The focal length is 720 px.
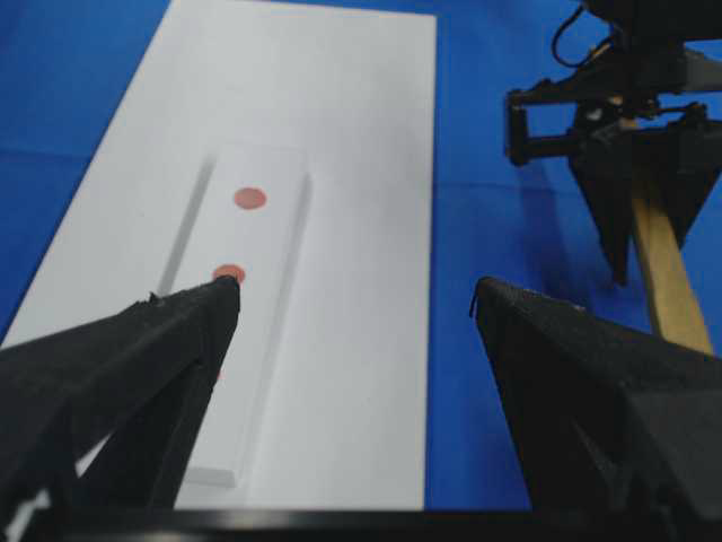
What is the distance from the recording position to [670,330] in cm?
33.1

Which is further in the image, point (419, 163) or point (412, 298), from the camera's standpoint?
point (419, 163)

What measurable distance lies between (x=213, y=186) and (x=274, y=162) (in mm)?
41

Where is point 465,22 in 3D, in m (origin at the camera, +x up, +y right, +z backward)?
(0.206, 0.098, -0.601)

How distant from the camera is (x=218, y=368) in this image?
0.156 meters

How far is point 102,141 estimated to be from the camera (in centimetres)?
47.4

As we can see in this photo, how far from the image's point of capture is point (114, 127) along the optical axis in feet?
1.591

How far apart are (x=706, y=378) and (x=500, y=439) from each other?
0.871ft

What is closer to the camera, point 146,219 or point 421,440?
point 421,440

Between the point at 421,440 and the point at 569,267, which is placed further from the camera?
the point at 569,267

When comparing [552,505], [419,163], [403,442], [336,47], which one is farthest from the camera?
[336,47]

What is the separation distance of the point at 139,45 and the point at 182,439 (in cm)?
48.5

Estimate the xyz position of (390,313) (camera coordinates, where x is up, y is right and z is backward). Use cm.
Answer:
(-2.5, 2.3, -39.4)

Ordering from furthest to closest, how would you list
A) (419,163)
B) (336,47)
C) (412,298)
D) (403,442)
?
1. (336,47)
2. (419,163)
3. (412,298)
4. (403,442)

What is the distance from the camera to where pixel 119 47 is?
1.811 feet

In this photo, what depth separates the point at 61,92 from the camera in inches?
20.23

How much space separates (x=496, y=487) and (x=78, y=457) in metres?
0.273

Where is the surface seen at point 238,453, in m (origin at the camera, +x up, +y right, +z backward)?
(-0.082, -0.048, -0.315)

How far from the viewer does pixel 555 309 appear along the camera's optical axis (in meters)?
0.132

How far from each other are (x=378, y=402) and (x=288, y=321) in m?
0.068

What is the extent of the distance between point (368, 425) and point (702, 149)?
212mm

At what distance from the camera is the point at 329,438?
34.3cm

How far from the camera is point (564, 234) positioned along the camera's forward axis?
446 mm
